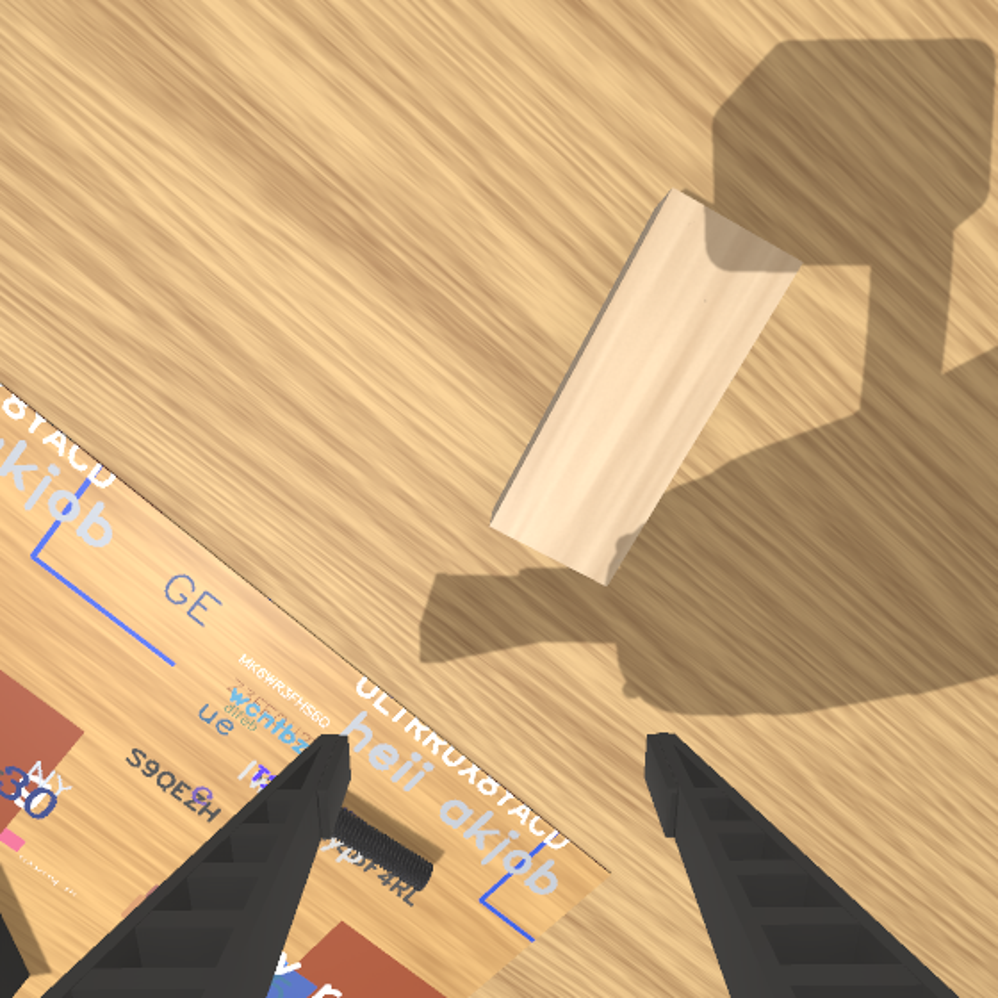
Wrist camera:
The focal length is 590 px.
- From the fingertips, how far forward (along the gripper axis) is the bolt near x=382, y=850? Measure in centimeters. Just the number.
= 3.0
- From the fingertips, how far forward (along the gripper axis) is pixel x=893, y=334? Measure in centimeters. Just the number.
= 3.6
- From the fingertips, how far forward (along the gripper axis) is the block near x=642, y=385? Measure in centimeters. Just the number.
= 2.2
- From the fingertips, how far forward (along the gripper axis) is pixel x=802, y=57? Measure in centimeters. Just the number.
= 3.8
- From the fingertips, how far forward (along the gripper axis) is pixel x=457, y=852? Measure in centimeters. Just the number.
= 3.8
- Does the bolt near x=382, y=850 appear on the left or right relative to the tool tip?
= left
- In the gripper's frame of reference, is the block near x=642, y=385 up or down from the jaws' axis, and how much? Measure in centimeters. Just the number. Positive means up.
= +7.6
